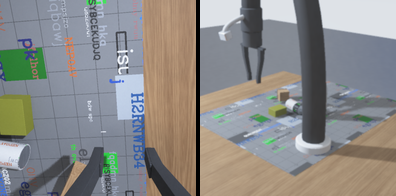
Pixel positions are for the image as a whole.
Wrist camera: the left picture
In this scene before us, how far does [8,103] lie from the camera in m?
0.223

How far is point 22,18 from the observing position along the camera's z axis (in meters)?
0.214

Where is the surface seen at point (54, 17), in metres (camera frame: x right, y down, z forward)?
(-0.050, -0.093, 0.209)

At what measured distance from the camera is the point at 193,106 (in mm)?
220

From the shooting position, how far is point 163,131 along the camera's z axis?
9.21 inches

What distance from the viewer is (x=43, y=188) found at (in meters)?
0.281

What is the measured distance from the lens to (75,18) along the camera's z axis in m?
0.207

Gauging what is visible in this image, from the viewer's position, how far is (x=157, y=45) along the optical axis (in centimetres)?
20.5

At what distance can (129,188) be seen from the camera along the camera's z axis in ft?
0.866

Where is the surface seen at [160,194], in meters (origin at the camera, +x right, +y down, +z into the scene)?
(0.093, 0.143, 0.262)

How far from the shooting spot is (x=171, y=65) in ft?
0.687

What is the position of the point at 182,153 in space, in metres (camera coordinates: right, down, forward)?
(0.116, 0.076, 0.240)
